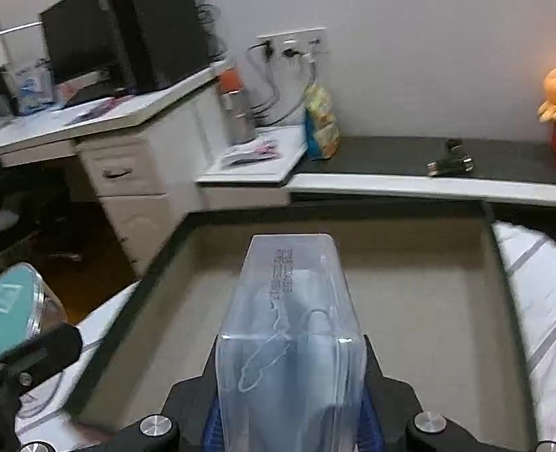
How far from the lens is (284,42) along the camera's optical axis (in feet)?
4.291

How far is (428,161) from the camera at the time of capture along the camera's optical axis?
3.788 feet

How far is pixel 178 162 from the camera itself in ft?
3.998

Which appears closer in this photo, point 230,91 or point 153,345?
point 153,345

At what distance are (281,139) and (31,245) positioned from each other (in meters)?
1.309

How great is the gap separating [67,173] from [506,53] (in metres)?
2.198

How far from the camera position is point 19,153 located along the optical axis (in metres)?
1.340

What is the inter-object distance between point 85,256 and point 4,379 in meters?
1.998

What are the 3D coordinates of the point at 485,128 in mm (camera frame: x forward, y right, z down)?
(1196, 671, -322)

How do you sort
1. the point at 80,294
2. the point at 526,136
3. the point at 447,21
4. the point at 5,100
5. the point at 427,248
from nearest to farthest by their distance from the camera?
the point at 427,248, the point at 447,21, the point at 526,136, the point at 80,294, the point at 5,100

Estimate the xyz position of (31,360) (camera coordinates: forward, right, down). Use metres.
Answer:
(0.130, -0.094, 0.050)

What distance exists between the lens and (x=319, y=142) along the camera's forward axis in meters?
1.267

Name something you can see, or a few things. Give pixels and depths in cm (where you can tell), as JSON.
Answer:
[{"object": "open dark-rimmed tray box", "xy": [499, 283], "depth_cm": 26.0}, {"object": "clear plastic case", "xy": [291, 375]}]

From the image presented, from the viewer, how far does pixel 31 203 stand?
5.295ft

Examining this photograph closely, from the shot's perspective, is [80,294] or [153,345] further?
[80,294]

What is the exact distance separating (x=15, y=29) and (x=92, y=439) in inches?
87.64

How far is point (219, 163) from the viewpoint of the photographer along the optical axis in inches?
52.61

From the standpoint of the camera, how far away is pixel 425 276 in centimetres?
33.0
